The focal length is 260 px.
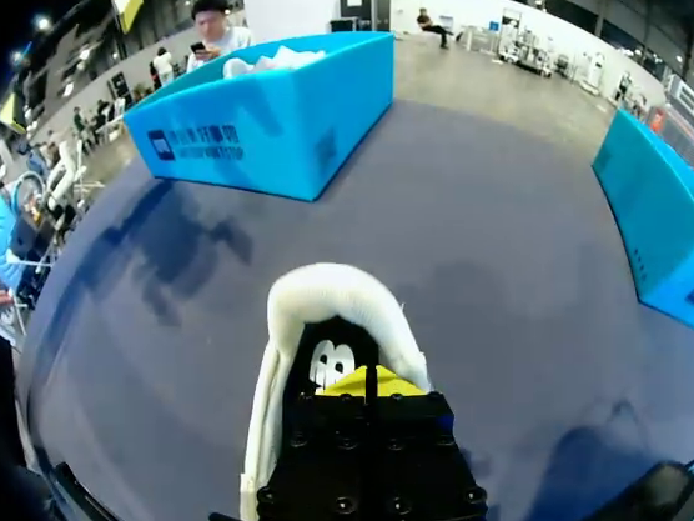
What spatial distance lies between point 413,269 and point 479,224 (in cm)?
9.2

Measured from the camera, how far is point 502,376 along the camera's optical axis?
0.514 feet

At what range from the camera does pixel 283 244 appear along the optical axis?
0.807 ft

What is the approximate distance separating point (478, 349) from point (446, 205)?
0.498 feet

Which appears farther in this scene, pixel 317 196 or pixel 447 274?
pixel 317 196

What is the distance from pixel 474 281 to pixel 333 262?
123 mm

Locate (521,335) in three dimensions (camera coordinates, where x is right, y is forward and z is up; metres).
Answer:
(0.140, 0.172, -0.060)

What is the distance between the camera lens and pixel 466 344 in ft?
0.576

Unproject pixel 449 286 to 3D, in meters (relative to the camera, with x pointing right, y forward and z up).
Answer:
(0.085, 0.205, -0.021)

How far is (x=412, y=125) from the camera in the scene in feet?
1.191

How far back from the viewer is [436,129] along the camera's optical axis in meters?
0.356

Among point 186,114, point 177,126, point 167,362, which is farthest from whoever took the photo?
point 177,126

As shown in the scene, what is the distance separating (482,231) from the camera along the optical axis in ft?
0.769

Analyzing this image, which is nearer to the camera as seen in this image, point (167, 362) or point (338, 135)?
point (167, 362)

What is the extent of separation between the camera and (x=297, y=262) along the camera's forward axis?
0.231 meters

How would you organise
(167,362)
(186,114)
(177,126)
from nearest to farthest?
(167,362) → (186,114) → (177,126)

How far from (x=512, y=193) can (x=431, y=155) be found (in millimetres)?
115

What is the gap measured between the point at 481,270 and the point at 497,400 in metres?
0.113

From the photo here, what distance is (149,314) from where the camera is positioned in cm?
21.5

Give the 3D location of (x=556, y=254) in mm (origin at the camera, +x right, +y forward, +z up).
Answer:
(217, 211, 9)

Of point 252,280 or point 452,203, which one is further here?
point 452,203

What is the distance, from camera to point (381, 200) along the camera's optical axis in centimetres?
26.8

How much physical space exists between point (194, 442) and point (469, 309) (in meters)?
0.251
